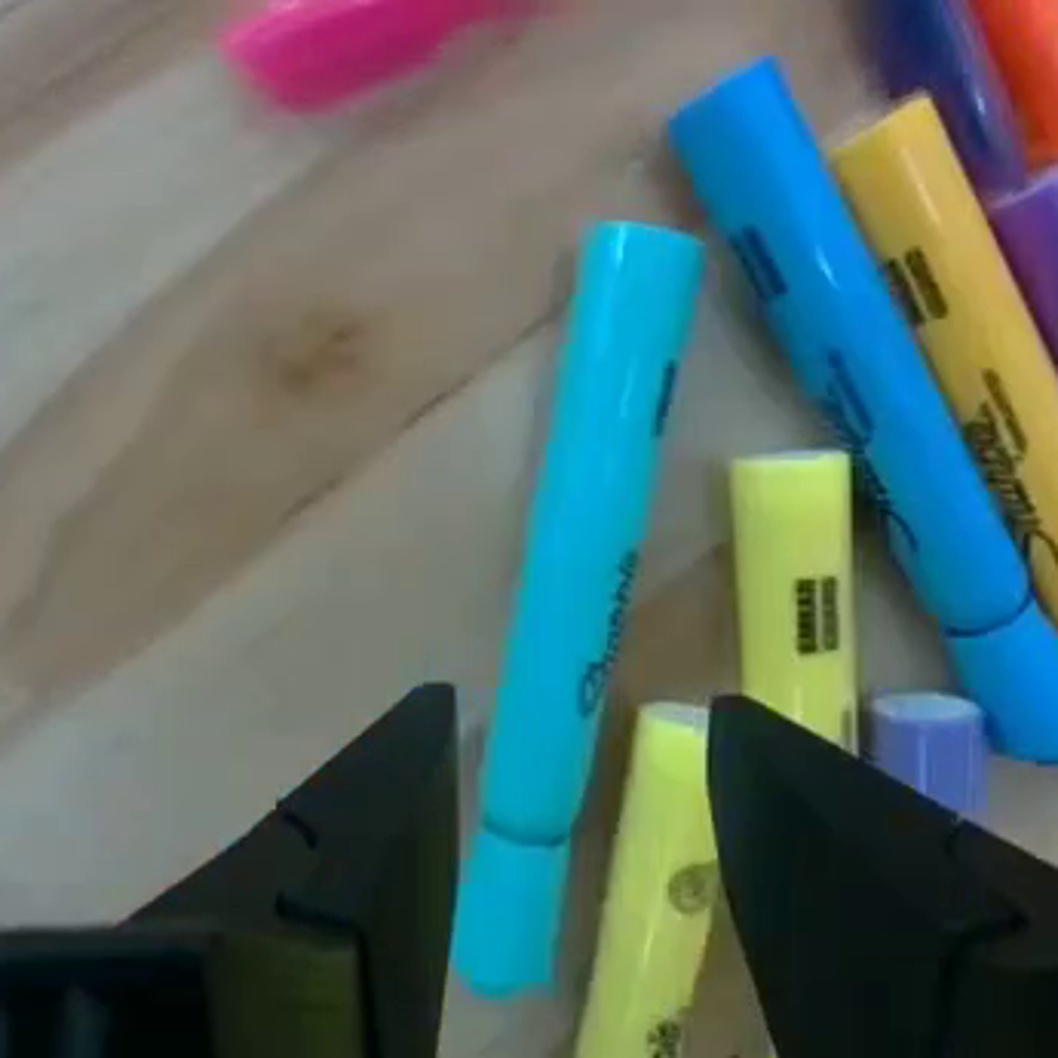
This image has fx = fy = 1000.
Operator: With the gripper opened to 3 cm, will the light-blue marker near (630, 323) fit between the fingers? Answer yes or no.
Robot: Yes.
Operator: What's the biggest dimension of the light-blue marker near (630, 323)? (Unit: centimetres)
Robot: 11.8 cm.
Operator: Quick check: how far is the light-blue marker near (630, 323) from the yellow marker near (903, 179)? (Unit: centimetres)
Robot: 4.6 cm.
